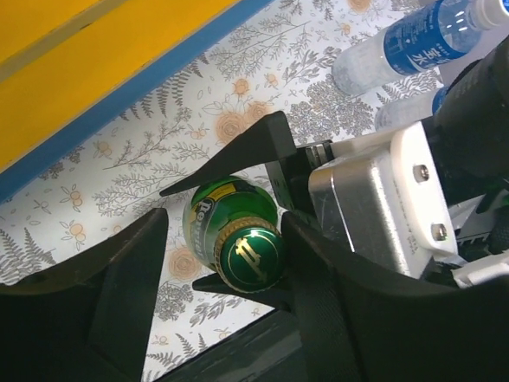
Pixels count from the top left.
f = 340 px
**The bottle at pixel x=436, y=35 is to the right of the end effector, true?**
yes

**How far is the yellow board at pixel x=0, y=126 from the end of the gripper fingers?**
16.9 cm

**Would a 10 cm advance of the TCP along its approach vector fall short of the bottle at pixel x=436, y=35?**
yes

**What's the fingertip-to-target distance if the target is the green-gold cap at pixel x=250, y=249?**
2.9 cm

